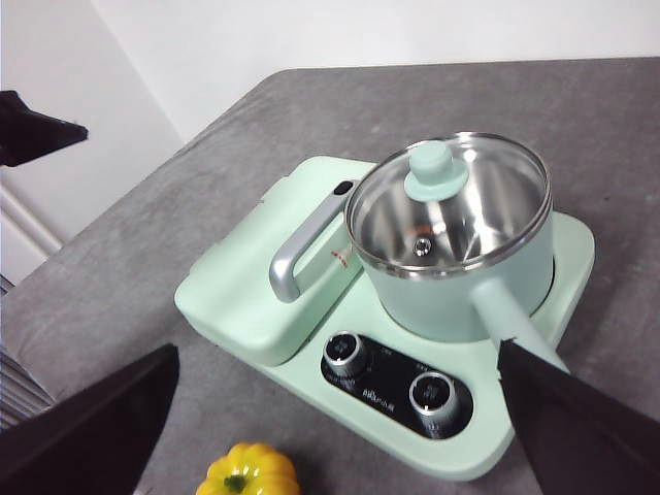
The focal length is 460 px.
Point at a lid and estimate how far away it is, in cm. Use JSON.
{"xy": [455, 201], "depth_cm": 35.3}
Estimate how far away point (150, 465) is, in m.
0.460
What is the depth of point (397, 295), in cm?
35.9
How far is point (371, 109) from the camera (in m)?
0.810
